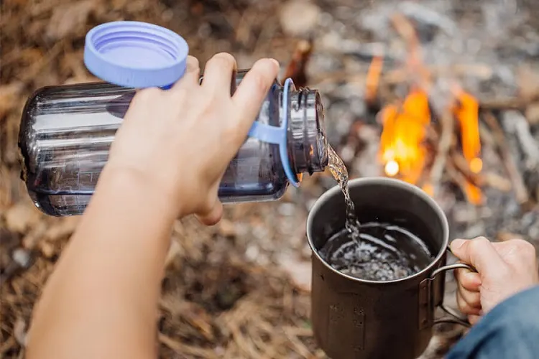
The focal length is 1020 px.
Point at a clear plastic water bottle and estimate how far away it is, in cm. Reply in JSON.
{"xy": [103, 108], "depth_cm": 74.7}
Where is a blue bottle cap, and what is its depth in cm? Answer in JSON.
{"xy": [135, 54], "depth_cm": 69.9}
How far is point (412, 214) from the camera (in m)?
0.811
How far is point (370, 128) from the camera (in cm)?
107.9
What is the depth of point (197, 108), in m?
0.659
